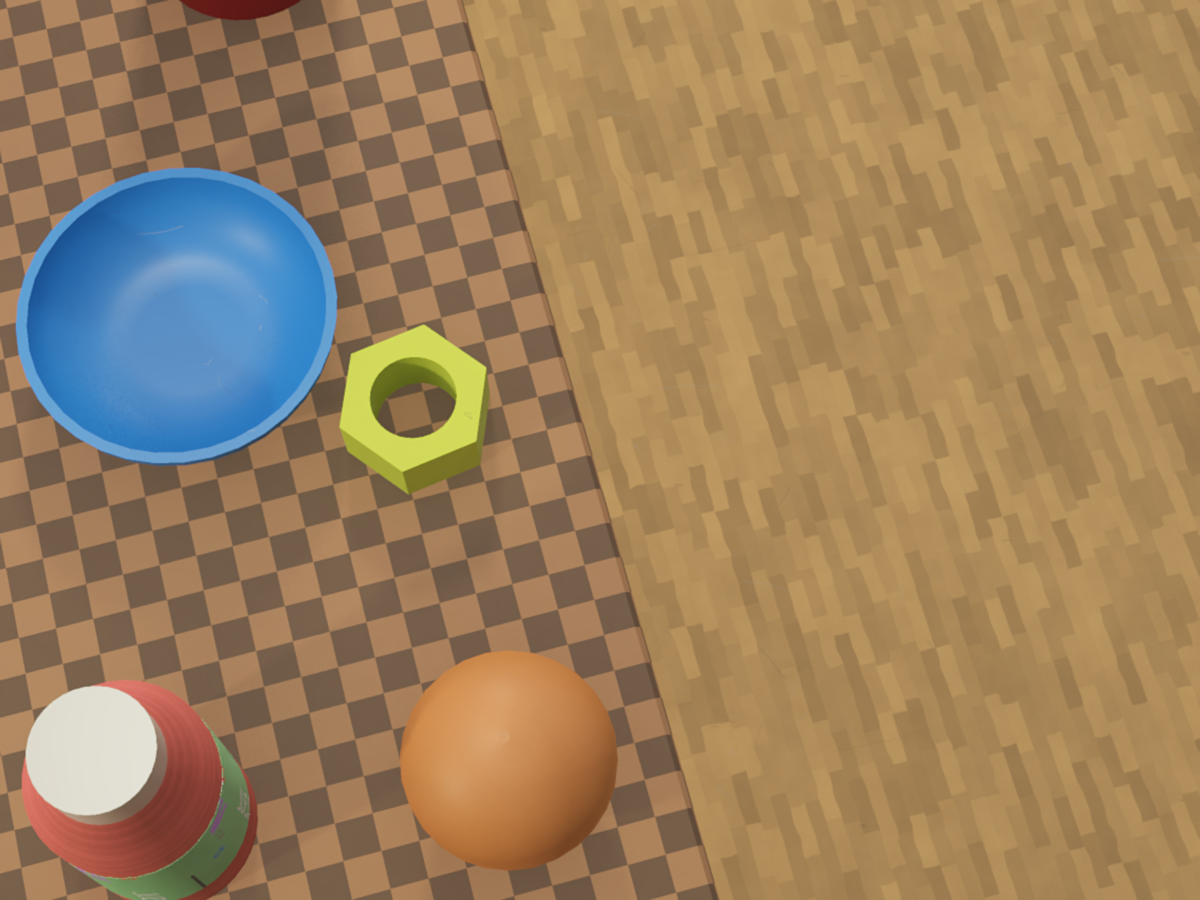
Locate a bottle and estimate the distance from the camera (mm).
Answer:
(138,793), 497 mm

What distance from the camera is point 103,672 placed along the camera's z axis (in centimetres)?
60.3

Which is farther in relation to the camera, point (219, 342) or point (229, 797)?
point (219, 342)

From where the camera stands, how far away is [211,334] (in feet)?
2.076

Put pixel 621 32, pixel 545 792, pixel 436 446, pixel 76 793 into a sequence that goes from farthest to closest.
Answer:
pixel 621 32 → pixel 436 446 → pixel 545 792 → pixel 76 793

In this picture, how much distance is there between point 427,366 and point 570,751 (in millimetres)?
131

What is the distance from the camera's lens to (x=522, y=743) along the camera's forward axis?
1.768 feet

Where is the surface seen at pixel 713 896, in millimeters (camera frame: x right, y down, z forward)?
(30, 120, 582)

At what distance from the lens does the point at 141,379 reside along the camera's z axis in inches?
24.74

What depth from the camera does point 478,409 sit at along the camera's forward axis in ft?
1.992

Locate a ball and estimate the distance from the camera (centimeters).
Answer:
[509,760], 53.8 centimeters

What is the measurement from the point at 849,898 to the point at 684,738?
13.1cm

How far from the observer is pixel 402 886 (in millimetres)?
583

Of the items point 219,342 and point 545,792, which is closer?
point 545,792

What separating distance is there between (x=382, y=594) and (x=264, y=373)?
2.94 inches

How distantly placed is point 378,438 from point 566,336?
75.7 cm

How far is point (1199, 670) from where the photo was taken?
1283 millimetres

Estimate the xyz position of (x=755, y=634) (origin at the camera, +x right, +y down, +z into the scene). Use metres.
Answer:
(0.093, 0.110, 1.292)

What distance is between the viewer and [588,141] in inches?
55.22
